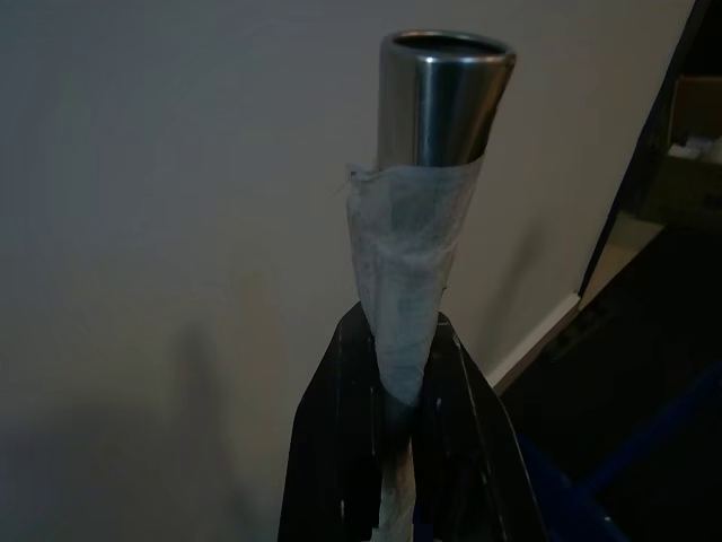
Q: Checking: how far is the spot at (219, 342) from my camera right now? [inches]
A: 9.8 inches
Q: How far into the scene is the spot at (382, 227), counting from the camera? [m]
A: 0.062 meters
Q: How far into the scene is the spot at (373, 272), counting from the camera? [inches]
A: 2.6 inches
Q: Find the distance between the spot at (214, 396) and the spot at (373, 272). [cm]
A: 23.9 centimeters
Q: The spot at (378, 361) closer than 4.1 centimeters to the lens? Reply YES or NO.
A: NO
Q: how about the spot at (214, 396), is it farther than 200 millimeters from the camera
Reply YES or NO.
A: YES
